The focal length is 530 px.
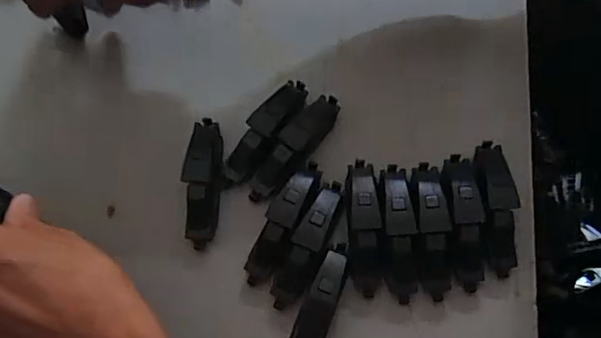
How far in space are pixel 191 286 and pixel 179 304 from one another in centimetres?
1.3

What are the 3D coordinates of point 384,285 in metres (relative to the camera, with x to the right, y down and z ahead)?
(0.050, 0.069, 0.313)

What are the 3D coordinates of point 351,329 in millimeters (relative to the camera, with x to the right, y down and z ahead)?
(31, 96, 313)

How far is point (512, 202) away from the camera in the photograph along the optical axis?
307mm

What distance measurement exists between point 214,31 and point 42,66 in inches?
4.77

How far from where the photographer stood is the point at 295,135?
326 mm

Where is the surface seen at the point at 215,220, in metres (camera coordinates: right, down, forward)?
(-0.053, 0.032, 0.334)

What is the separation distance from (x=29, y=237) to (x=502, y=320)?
260mm

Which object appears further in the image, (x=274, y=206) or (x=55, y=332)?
(x=274, y=206)

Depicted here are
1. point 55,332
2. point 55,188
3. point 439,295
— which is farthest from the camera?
point 55,188

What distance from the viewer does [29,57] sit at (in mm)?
377

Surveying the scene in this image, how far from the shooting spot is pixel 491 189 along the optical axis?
1.028 feet

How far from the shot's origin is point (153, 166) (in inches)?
13.75

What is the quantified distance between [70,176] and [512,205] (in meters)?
0.275

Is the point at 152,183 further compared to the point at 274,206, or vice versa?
the point at 152,183

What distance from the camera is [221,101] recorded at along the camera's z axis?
1.192 feet

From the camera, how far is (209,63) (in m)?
0.379

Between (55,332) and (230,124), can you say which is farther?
(230,124)

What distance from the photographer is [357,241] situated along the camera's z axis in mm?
312

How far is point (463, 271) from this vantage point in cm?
30.9

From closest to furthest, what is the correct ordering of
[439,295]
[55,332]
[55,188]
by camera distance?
1. [55,332]
2. [439,295]
3. [55,188]

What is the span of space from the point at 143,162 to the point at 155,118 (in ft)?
0.100

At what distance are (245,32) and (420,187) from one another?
16.8 centimetres
